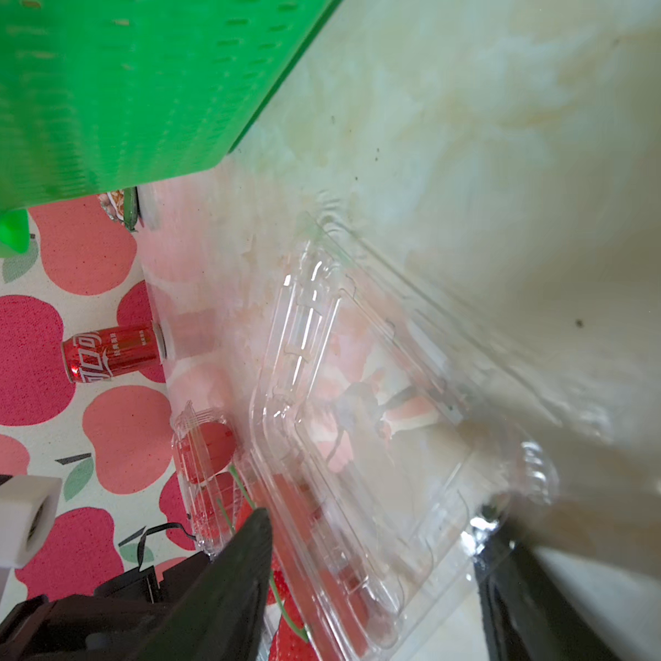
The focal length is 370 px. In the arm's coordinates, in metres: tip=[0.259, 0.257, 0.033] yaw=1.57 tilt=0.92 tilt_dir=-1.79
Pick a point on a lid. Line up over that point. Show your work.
Lid: pixel (379, 458)
Going straight down, the gripper lands at: (433, 493)
Error right in the picture ~ -0.025 m
Error up in the picture ~ -0.002 m
Picture right, in the arm's axes = (cos(yaw), sin(yaw)) = (cos(1.57), sin(1.57)) = (0.001, 1.000)
Picture up, in the arm's axes = (-sin(yaw), cos(yaw)) = (-1.000, 0.001)
Move = error right * picture right + error up * picture up = -0.025 * (0.001, 1.000) + (-0.002) * (-1.000, 0.001) = (0.002, -0.025) m
Target = tip + move = (0.259, 0.257) + (0.002, -0.025) = (0.261, 0.232) m
Length of the move = sqrt(0.002**2 + (-0.025)**2) = 0.025 m
Lined up to begin with (within 0.02 m)? 0.025 >= 0.02, so no
